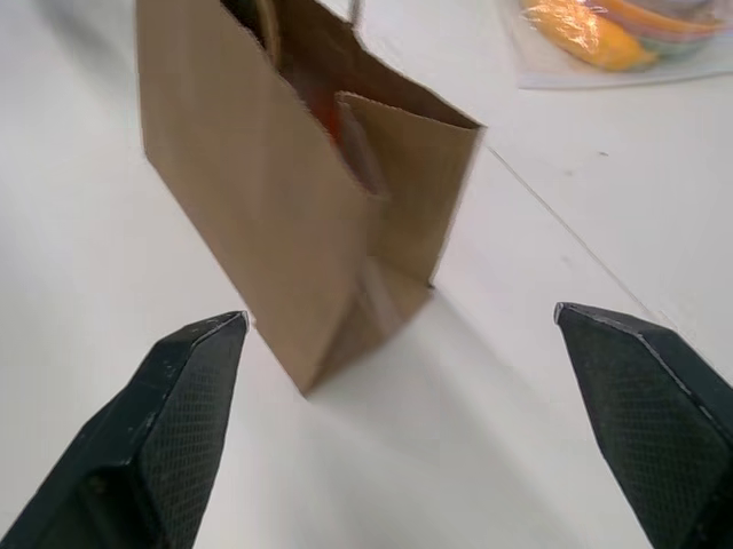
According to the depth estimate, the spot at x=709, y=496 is 0.061 m from the camera.
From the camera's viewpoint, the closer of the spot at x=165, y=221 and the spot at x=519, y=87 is the spot at x=165, y=221.
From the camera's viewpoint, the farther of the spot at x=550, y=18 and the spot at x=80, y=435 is the spot at x=550, y=18.
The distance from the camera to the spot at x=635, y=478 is 0.074 m.
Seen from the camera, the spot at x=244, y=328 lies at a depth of 0.103 m.
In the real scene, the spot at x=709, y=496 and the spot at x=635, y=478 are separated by 0.014 m, point to point.
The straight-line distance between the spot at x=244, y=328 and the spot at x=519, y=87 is 0.404 m.
